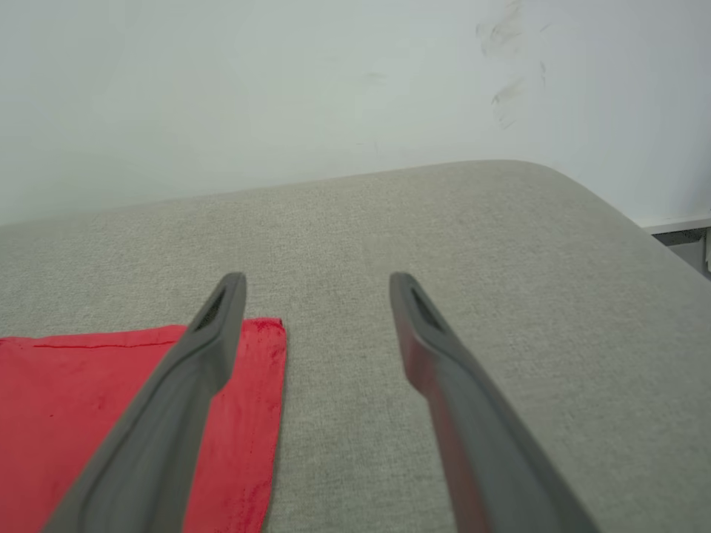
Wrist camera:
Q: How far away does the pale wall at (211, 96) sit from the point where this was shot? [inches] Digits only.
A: 19.7
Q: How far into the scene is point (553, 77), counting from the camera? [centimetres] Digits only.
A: 57.2
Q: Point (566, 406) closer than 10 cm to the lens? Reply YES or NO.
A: NO
